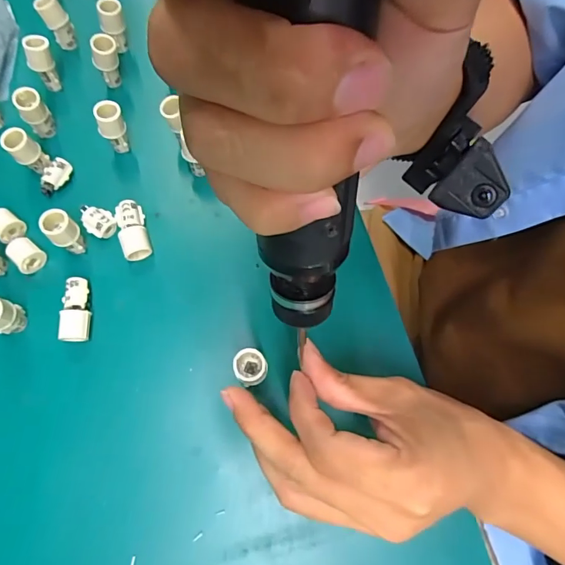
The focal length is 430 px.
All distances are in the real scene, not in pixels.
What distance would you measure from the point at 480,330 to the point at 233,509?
23.3cm

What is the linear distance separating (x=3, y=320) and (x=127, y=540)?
0.504ft

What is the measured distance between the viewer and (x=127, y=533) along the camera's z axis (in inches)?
10.13

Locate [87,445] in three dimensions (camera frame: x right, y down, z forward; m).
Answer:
(-0.128, 0.106, 0.278)

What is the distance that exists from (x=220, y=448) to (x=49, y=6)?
368 mm

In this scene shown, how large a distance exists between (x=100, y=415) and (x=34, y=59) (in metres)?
0.275

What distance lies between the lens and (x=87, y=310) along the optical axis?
28.8cm

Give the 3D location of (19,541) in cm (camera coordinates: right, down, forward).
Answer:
(-15.6, 15.3, 25.0)

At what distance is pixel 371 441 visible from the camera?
19.1cm

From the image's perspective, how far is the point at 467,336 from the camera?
1.207 ft

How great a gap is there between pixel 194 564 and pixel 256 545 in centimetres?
3.7

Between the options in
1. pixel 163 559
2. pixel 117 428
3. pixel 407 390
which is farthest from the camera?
pixel 117 428

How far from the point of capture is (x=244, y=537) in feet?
0.850

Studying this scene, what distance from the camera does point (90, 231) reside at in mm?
305

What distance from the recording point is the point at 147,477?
0.272m

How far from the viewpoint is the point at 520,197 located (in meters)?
0.298

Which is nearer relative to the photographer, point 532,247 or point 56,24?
point 532,247

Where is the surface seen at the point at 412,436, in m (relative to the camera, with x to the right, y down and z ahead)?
(0.056, 0.067, 0.192)

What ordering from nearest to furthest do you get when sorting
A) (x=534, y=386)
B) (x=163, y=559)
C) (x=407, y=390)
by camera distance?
(x=407, y=390) < (x=163, y=559) < (x=534, y=386)

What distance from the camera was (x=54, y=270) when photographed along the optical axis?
0.305 metres

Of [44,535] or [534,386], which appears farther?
[534,386]

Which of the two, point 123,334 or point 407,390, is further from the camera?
point 123,334

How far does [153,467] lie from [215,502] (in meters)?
0.046
